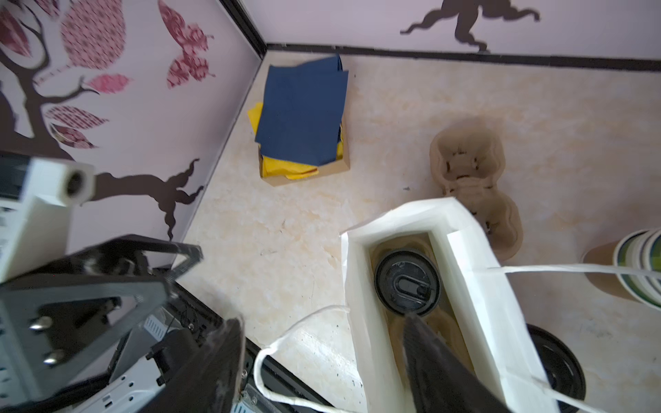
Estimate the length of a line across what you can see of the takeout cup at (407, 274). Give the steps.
Physical size ≈ 8.3 cm
Edge pixels: (405, 314), (409, 249)
Apparent size = √((409 − 405)² + (314 − 249)²) = 65 px
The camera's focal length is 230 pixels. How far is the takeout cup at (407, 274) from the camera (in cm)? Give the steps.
Depth = focal length × physical size / apparent size = 230 × 8.3 / 65 = 29.4 cm
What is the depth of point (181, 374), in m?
0.066
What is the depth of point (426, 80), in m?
0.523
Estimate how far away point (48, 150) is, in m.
0.442
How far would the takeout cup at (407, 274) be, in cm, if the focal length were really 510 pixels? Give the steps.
Depth = focal length × physical size / apparent size = 510 × 8.3 / 65 = 65.1 cm
